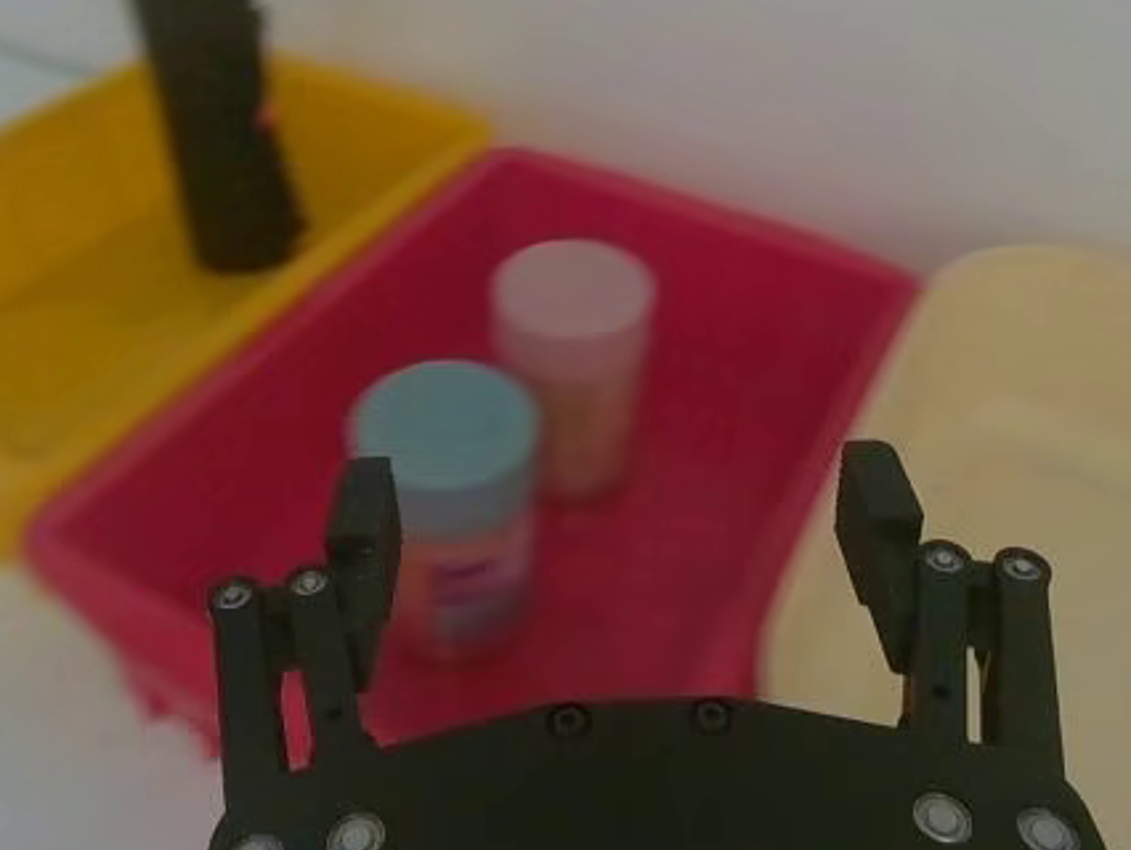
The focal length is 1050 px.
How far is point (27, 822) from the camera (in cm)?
28.2
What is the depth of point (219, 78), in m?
0.400
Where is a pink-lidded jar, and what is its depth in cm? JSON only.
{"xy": [574, 301], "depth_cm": 32.8}
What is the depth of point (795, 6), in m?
0.400
